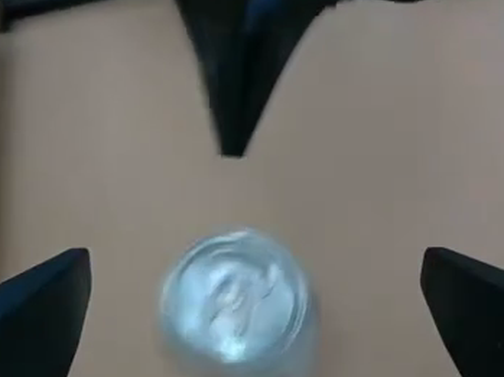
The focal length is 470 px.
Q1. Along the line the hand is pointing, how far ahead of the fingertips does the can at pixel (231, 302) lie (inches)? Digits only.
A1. 3.6

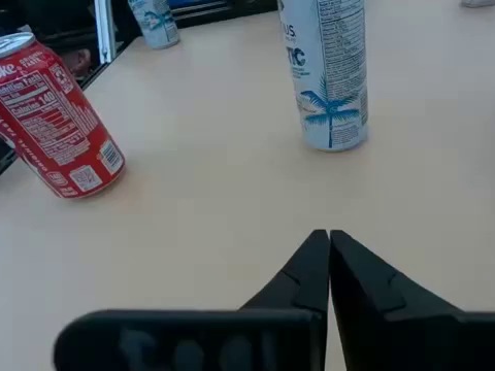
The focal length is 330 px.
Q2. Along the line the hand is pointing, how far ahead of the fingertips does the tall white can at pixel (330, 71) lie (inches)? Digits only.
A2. 6.0

